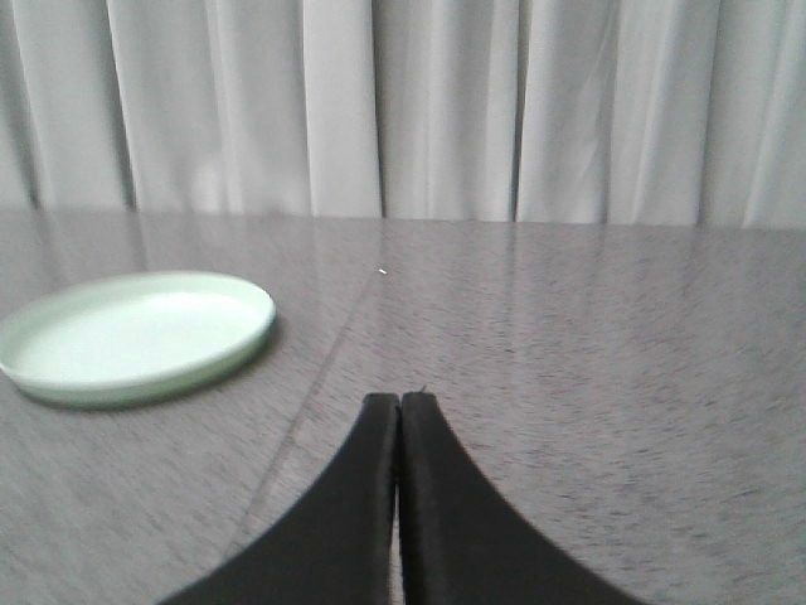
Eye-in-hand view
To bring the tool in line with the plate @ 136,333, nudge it left.
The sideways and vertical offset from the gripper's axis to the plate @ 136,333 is 17.9cm to the left and 11.7cm down.
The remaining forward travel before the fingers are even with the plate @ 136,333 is 28.8cm.
